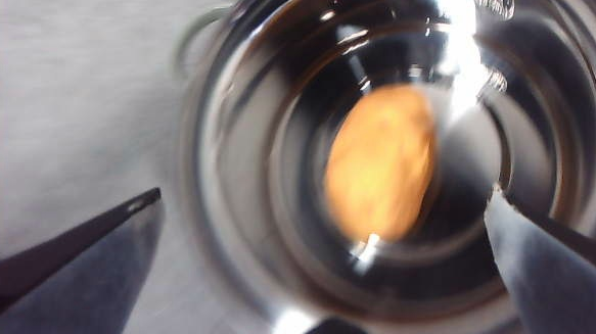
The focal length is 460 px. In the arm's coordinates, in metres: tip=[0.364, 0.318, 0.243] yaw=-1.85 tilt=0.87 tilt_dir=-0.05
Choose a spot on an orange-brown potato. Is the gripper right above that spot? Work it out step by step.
Orange-brown potato: at (380, 164)
Spot straight below the gripper: (392, 273)
Gap right in the image ≈ 0.002 m
Gap up in the image ≈ 0.051 m
Image right, in the arm's axes = (cos(yaw), sin(yaw)) = (cos(-1.85), sin(-1.85)) = (-0.276, -0.961)
Image up, in the arm's axes = (-sin(yaw), cos(yaw)) = (0.961, -0.276)
Move = gap right * image right + gap up * image up = 0.002 * (-0.276, -0.961) + 0.051 * (0.961, -0.276) = (0.048, -0.016) m
Goal = tip + move = (0.364, 0.318) + (0.048, -0.016) = (0.412, 0.302) m
Length of the move = sqrt(0.048^2 + (-0.016)^2) = 0.051 m
Lined up (within 0.02 m)? 0.051 >= 0.02, so no
